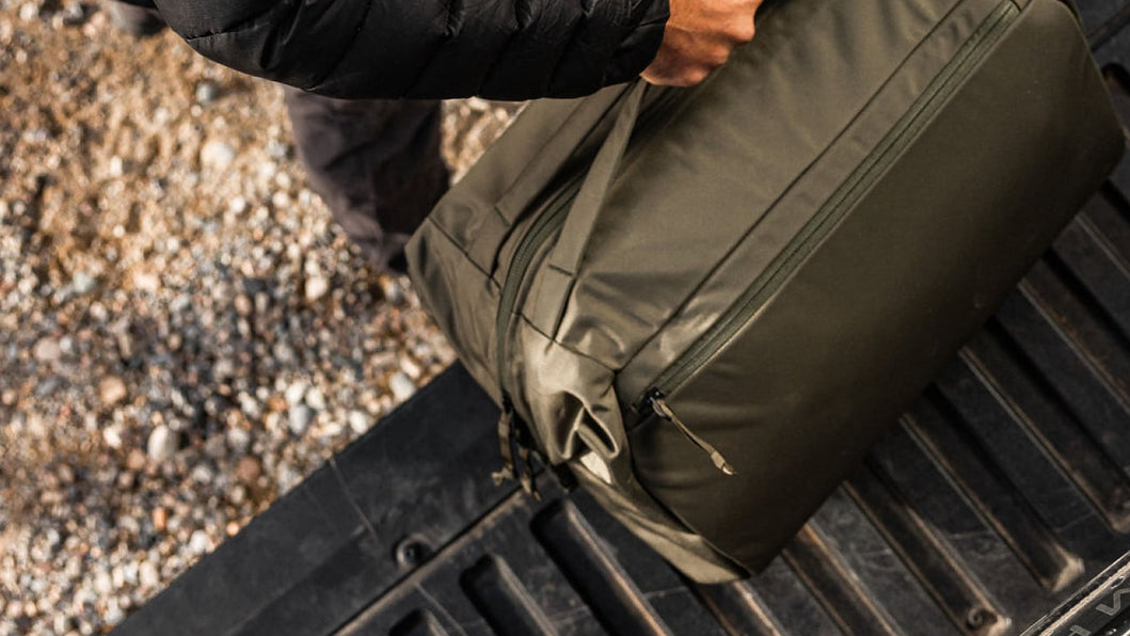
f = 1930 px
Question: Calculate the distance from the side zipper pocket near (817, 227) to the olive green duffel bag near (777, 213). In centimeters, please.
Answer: Straight line: 3.1 cm.

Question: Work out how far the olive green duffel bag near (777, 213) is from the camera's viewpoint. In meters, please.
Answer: Close to 1.440 m.

